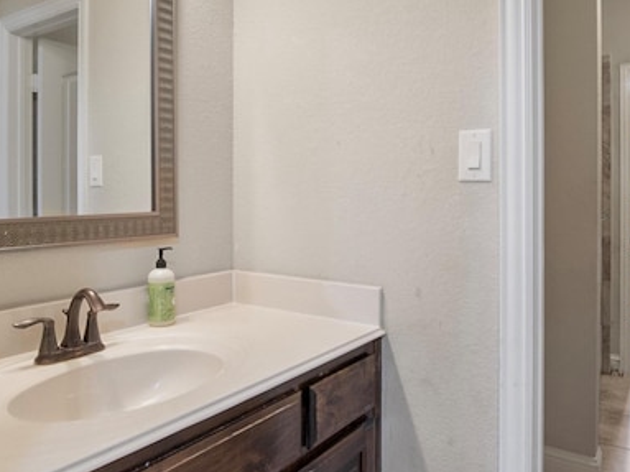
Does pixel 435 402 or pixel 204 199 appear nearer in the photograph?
pixel 435 402

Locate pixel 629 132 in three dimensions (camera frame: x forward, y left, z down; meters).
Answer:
(3.46, -2.06, -0.68)

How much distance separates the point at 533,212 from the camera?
1.24 m

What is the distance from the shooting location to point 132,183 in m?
1.47

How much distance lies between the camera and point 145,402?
127 centimetres

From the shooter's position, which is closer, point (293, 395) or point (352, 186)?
point (293, 395)

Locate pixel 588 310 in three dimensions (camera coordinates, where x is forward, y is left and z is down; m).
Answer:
(2.22, -1.12, 0.30)

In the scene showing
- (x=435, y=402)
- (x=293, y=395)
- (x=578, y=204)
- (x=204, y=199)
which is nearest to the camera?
(x=293, y=395)

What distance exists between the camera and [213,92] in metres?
1.66

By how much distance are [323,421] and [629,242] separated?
308cm

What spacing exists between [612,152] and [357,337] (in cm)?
288

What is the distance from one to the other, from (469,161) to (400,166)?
19 cm

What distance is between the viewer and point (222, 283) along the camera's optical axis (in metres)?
1.70

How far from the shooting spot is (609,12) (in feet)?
12.2

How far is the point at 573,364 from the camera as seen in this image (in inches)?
88.6

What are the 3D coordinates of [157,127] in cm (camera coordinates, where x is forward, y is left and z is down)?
(150, 43, -30)

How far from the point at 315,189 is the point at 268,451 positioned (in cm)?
74

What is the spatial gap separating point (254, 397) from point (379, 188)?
2.16 ft

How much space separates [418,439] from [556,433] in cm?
121

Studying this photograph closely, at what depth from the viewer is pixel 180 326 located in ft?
4.84

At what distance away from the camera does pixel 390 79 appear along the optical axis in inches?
55.6

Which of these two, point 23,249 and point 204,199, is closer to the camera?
point 23,249

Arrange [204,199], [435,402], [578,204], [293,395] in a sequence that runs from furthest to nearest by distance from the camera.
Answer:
[578,204], [204,199], [435,402], [293,395]
